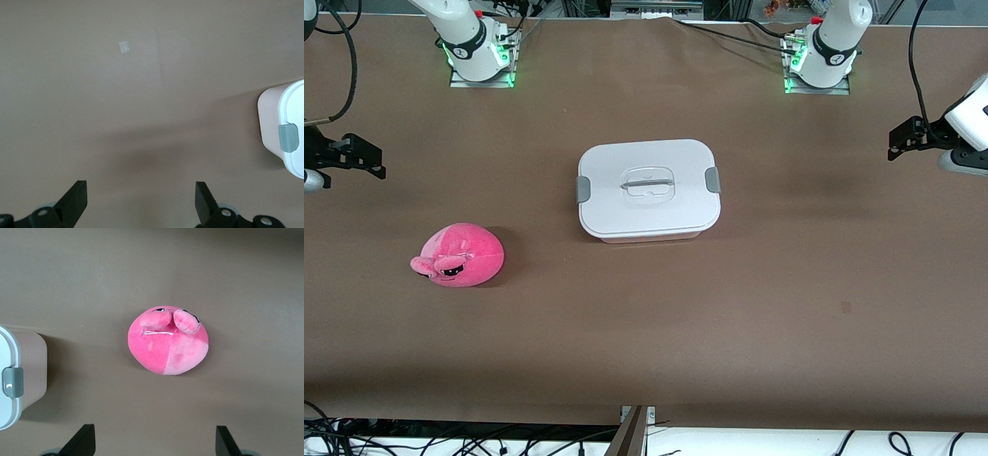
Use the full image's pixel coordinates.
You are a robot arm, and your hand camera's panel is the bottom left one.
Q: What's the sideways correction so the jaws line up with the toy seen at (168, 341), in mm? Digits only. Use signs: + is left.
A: -8
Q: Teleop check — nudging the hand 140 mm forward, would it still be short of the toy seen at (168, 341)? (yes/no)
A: yes
